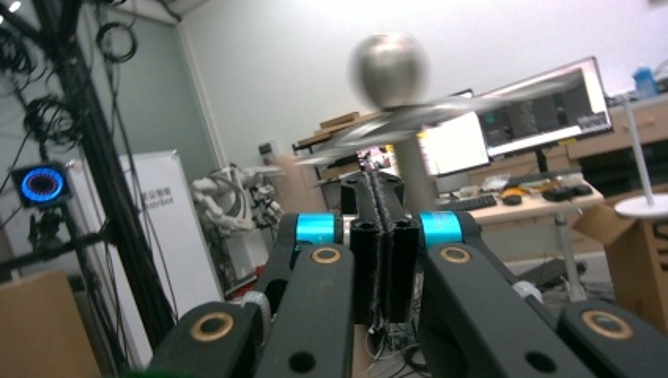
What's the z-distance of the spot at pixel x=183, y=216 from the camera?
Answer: ~228.2 cm
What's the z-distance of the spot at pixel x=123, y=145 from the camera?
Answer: ~139.9 cm
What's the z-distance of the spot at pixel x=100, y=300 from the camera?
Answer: ~117.8 cm
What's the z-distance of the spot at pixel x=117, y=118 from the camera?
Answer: ~128.9 cm
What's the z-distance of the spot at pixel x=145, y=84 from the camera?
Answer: ~283.0 cm
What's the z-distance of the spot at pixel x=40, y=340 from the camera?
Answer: ~150.8 cm
